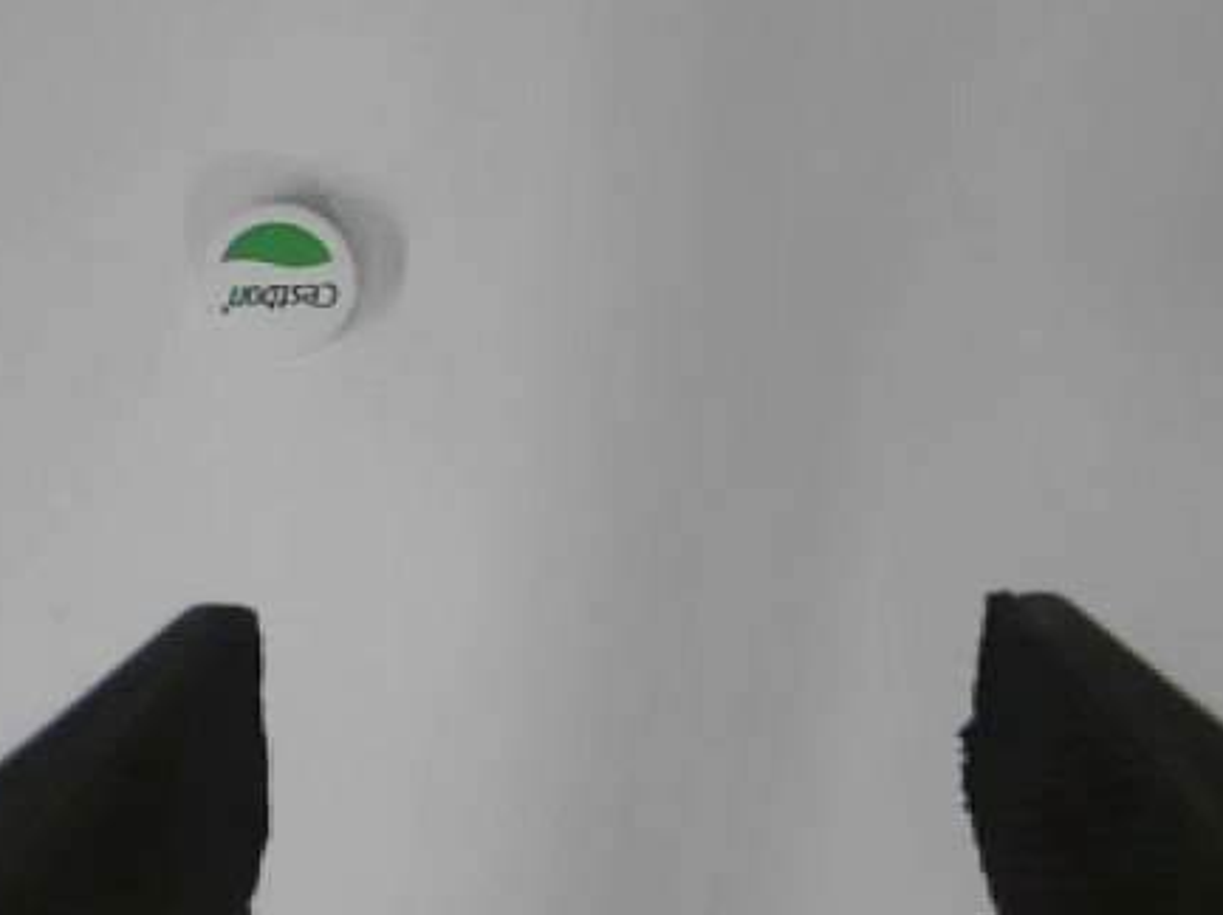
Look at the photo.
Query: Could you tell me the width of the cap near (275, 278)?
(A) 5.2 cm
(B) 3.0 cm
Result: (B)
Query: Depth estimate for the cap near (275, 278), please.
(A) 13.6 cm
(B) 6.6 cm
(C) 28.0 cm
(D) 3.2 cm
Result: (C)
